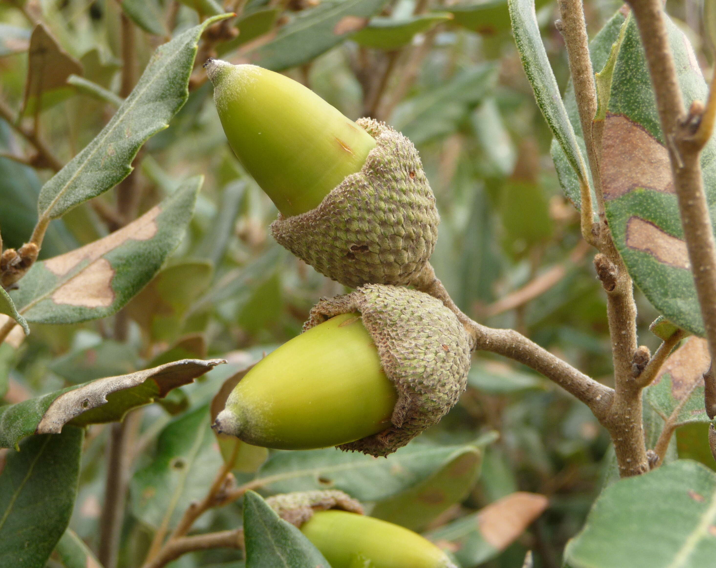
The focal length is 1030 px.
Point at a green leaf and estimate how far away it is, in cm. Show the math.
Position in the image: (357, 470)
Edges: (258, 476), (472, 448)
Size in pixels = sqrt((472 - 258)**2 + (476 - 448)**2) = 216 px
Real size ~ 3.3 cm
Depth = focal length * real size / size in pixels = 1030 * 3.3 / 216 = 15.7 cm
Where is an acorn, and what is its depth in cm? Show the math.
Position in the image: (354, 376)
Edges: (216, 428), (465, 333)
Size in pixels = sqrt((465 - 216)**2 + (428 - 333)**2) = 267 px
Real size ~ 2.9 cm
Depth = focal length * real size / size in pixels = 1030 * 2.9 / 267 = 11.2 cm
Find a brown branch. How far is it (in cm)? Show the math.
Position in the image: (523, 351)
Edges: (414, 281), (608, 407)
Size in pixels = sqrt((608 - 414)**2 + (407 - 281)**2) = 231 px
Real size ~ 2.7 cm
Depth = focal length * real size / size in pixels = 1030 * 2.7 / 231 = 12.0 cm
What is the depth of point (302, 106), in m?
0.115
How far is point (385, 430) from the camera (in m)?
0.117
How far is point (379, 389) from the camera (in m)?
0.113
